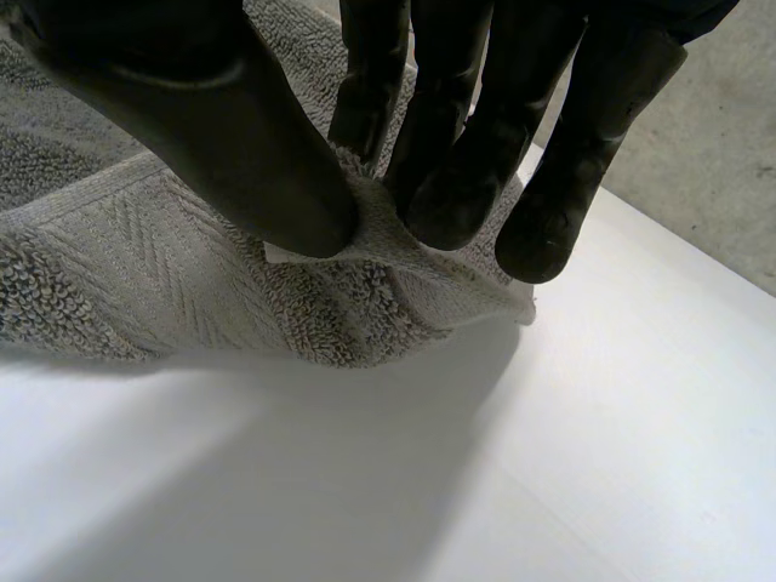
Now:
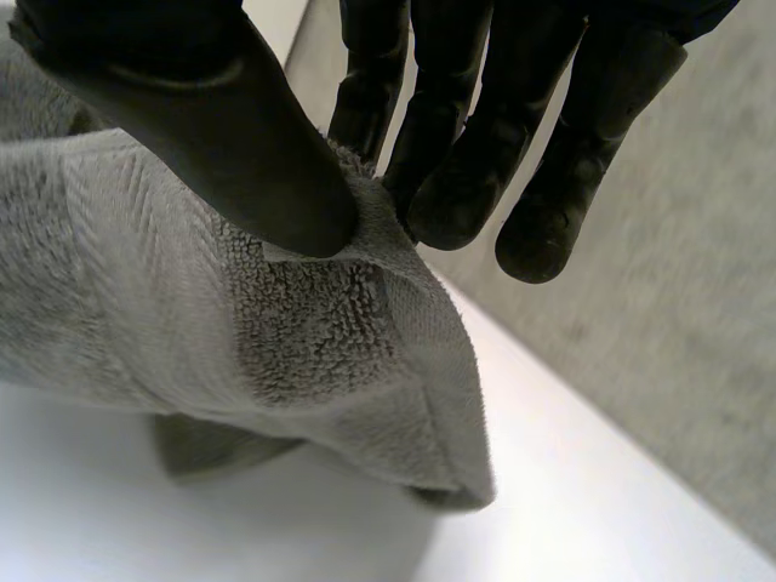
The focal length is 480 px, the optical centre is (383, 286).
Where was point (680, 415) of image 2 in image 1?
[709, 179]
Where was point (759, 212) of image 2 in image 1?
out of view
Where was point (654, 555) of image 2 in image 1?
[703, 298]
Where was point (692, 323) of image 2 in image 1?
[728, 65]
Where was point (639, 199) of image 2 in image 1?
out of view
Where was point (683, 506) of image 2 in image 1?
[714, 270]
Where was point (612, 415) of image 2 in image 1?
[631, 196]
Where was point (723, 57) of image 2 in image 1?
out of view
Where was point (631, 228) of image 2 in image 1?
out of view
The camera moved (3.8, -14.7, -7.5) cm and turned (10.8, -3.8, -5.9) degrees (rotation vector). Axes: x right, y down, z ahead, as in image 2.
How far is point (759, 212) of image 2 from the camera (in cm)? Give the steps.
Same point in image 1: out of view, so can't triangulate
Depth ≈ 54.7 cm
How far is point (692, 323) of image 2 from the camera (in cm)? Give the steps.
Same point in image 1: (728, 65)
Lens distortion: small
Without the rotation = (728, 65) rotated by (-10.8, 3.8, 5.9) degrees = (772, 195)
Parallax in y = 195 − 323 = -128 px
Pixels from centre = 195 − 286 = -91 px
Depth = (focal length × move down − pixels from centre × move ahead) / parallax = (480 × (-14.7) − (-91) × (-7.5)) / (-128) = (-7056 − 682.5) / (-128) = -7738.5 / (-128) = 60.5 cm
